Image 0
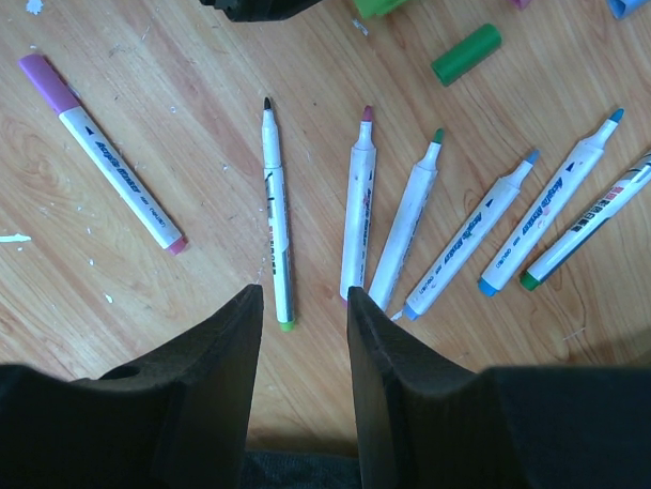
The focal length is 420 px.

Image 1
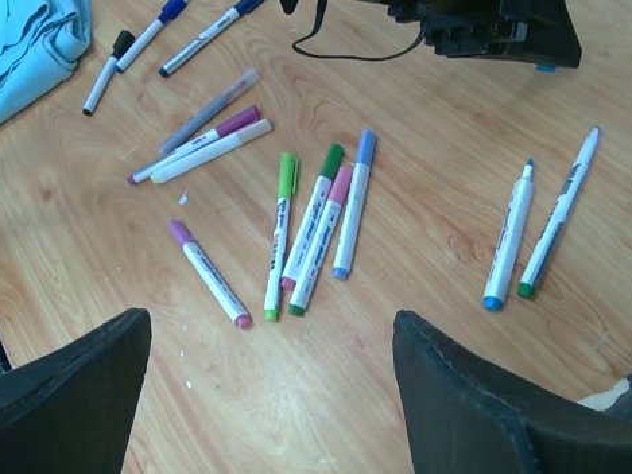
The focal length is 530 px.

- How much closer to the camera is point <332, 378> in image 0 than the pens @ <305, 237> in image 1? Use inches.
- 5.1 in.
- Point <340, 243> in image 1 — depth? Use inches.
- 15.5 in.
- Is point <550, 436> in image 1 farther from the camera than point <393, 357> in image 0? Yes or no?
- No.
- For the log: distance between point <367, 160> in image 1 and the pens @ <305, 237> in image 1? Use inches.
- 3.0 in.
